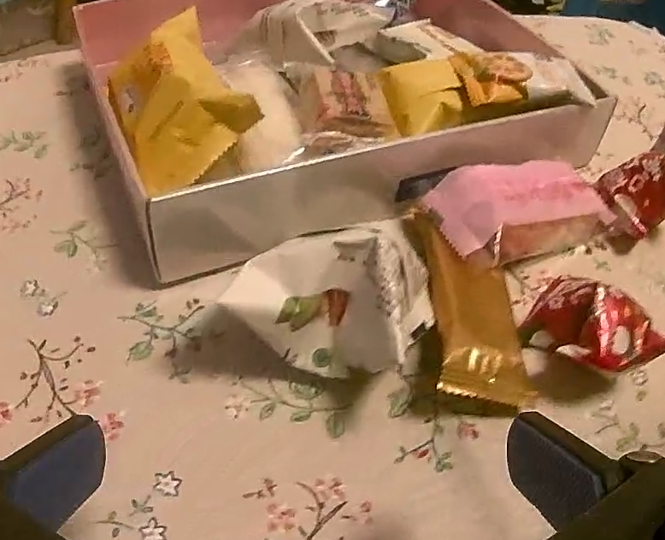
[INFO] farther from viewpoint the spot at pixel (372, 402) vs the pink cardboard box at (359, 199): the pink cardboard box at (359, 199)
[INFO] farther from viewpoint the spot at pixel (40, 49) vs the white pouch at (333, 302): the spot at pixel (40, 49)
[INFO] farther from viewpoint the spot at pixel (599, 26) vs the spot at pixel (83, 361): the spot at pixel (599, 26)
[INFO] farther from viewpoint the spot at pixel (323, 37) vs the spot at pixel (432, 138): the spot at pixel (323, 37)
[INFO] the spot at pixel (179, 478) depth: 20.7 cm
[INFO] direct distance the spot at pixel (599, 26)–the pink cardboard box at (359, 199): 36.7 cm
